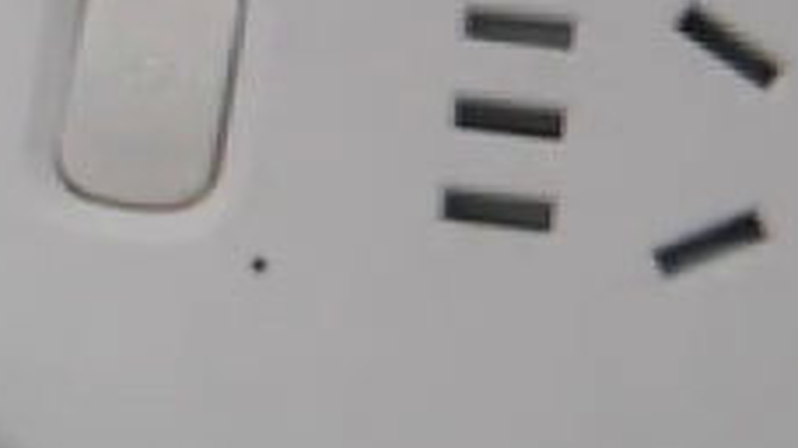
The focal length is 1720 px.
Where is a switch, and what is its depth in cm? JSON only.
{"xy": [162, 19], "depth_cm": 11.3}
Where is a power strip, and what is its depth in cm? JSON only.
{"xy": [425, 204], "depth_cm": 10.9}
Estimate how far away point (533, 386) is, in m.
0.106
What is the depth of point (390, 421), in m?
0.106
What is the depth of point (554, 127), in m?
0.111
